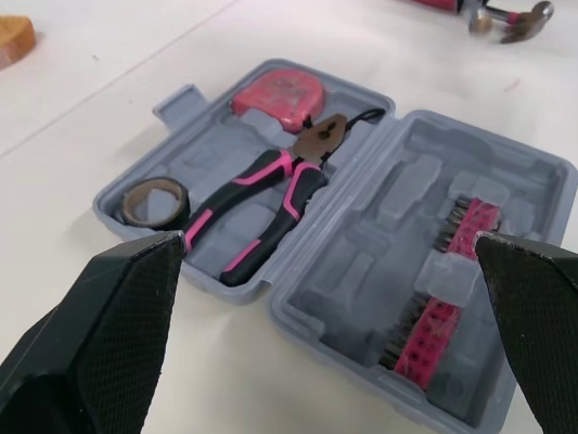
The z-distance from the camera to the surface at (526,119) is 33.3cm.
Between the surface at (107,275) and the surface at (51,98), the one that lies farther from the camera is the surface at (51,98).
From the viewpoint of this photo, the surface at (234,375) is 21.0cm away.
